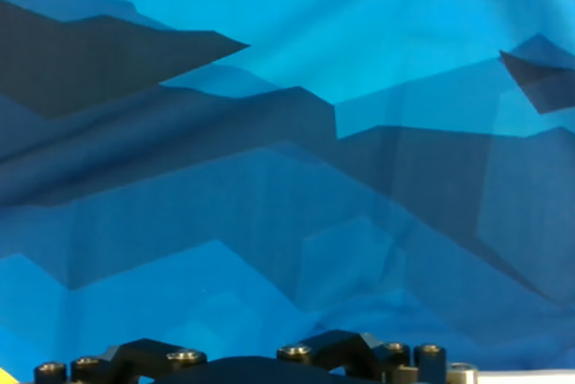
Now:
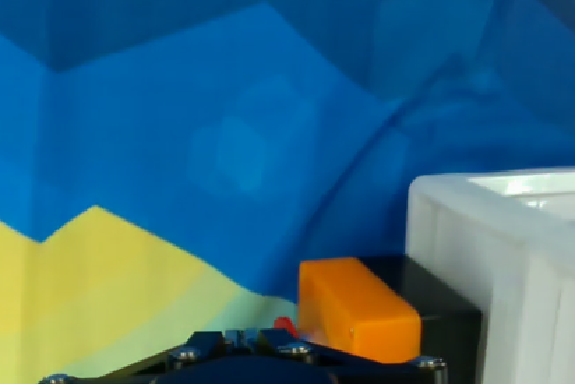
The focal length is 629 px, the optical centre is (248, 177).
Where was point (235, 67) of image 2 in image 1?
[194, 285]
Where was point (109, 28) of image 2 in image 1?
[108, 260]
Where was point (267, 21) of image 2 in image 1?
[217, 253]
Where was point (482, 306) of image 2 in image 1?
out of view
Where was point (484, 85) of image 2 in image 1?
[400, 300]
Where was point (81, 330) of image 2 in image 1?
out of view
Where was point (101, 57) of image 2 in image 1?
[101, 279]
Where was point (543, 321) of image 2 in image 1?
out of view
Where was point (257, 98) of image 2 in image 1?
[212, 307]
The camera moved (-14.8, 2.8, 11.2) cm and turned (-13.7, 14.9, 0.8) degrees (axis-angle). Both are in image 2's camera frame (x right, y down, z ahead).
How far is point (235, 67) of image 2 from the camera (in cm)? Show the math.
Same point in image 1: (194, 285)
Lens distortion: small
Corrected for the turn = (194, 285) rotated by (13.7, -14.9, -0.8) degrees = (23, 136)
Parallax in x = 23 - 235 = -212 px
Pixels from centre = 23 - 248 = -225 px
Depth = (focal length * move right - pixels from centre * move ahead) / parallax = (629 * (-14.8) - (-225) * 11.2) / (-212) = (-9309.2 - (-2520)) / (-212) = -6789.2 / (-212) = 32.0 cm
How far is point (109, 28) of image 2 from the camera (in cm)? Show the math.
Same point in image 1: (108, 260)
Lens distortion: small
Corrected for the turn = (108, 260) rotated by (13.7, -14.9, -0.8) degrees = (-78, 112)
Parallax in x = -78 - 109 = -187 px
Pixels from centre = -78 - 248 = -326 px
Depth = (focal length * move right - pixels from centre * move ahead) / parallax = (629 * (-14.8) - (-326) * 11.2) / (-187) = (-9309.2 - (-3651.2)) / (-187) = -5658 / (-187) = 30.3 cm
